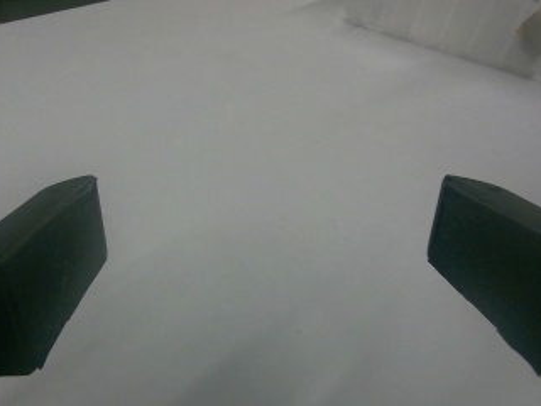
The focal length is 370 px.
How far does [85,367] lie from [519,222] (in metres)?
0.131

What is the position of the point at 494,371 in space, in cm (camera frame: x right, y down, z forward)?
(7.8, 5.9, 13.3)

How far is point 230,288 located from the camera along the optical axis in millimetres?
148

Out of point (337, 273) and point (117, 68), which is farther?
point (117, 68)

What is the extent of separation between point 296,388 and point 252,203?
3.48 inches

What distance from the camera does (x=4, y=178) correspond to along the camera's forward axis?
0.607 feet

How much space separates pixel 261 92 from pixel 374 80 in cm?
9.2

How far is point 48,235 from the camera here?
0.068 meters

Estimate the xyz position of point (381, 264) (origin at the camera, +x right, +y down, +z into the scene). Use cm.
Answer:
(4.7, 2.7, 16.2)

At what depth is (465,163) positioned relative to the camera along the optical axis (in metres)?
0.221

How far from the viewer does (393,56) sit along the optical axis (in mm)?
330

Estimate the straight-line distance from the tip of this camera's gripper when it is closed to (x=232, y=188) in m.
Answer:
0.085

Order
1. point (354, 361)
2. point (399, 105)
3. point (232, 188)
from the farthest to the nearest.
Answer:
point (399, 105) > point (232, 188) > point (354, 361)

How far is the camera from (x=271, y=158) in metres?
0.213

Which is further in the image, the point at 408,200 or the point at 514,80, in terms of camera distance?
the point at 514,80

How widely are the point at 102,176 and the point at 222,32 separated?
0.223 m

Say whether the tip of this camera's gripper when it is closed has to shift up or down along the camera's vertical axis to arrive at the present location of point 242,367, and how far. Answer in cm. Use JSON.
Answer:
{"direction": "down", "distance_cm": 6.1}

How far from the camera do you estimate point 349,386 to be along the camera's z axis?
12.5 centimetres

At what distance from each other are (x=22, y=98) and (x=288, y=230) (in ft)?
0.704

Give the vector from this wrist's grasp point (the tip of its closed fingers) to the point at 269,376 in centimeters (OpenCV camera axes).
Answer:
(0.3, 6.3, 1.7)

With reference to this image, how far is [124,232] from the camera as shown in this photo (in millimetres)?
165

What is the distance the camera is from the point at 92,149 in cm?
20.7

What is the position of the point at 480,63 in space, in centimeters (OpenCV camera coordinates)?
(17.6, -11.7, 32.1)

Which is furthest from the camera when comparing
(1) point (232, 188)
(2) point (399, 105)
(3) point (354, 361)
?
(2) point (399, 105)

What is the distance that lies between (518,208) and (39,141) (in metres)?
0.234

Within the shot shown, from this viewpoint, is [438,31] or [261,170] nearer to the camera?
[261,170]

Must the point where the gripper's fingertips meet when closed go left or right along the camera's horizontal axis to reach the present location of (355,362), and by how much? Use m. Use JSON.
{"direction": "right", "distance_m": 0.033}
